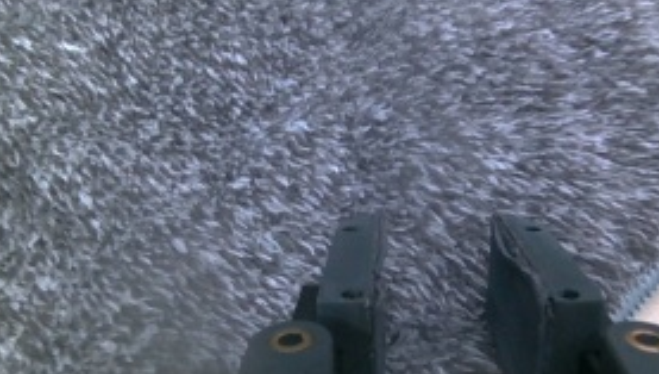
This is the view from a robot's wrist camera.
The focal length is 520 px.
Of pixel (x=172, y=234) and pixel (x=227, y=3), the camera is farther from pixel (x=227, y=3).
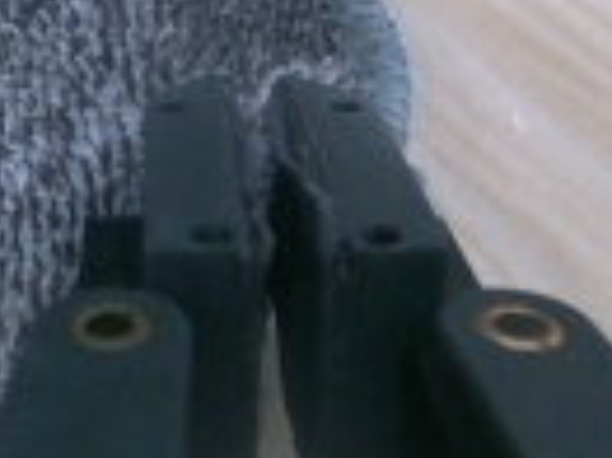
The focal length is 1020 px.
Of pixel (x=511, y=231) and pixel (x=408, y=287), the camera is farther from pixel (x=511, y=231).
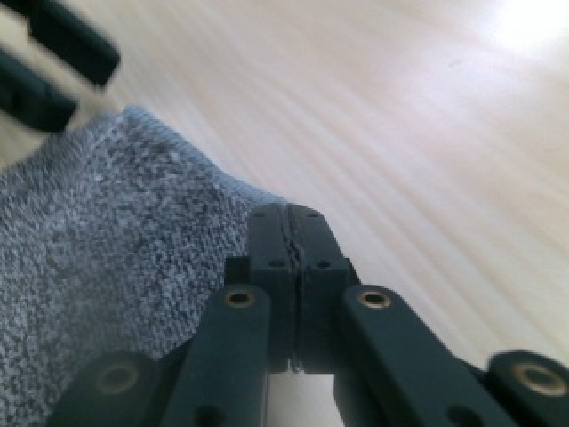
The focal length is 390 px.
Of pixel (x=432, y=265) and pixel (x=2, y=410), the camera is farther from pixel (x=432, y=265).
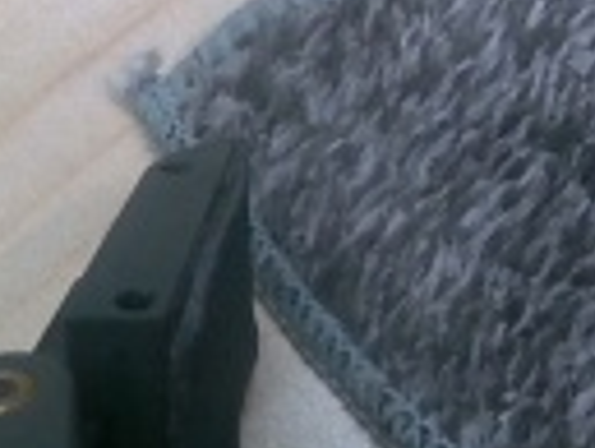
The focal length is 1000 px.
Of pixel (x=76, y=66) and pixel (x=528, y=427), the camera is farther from pixel (x=76, y=66).
